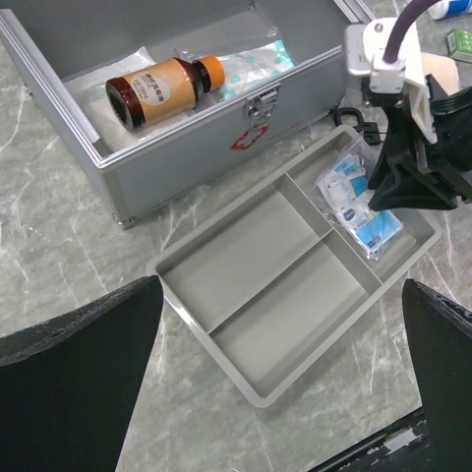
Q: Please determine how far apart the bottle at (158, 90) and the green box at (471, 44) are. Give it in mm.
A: The Euclidean distance from the bottle at (158, 90) to the green box at (471, 44) measures 387 mm.
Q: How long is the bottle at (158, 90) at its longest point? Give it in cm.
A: Measured along its longest side, the bottle at (158, 90) is about 10.3 cm.
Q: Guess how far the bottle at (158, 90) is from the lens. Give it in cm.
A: The range from the camera to the bottle at (158, 90) is 34.9 cm.
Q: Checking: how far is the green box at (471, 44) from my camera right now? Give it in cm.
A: Relative to the camera, the green box at (471, 44) sits at a depth of 51.8 cm.
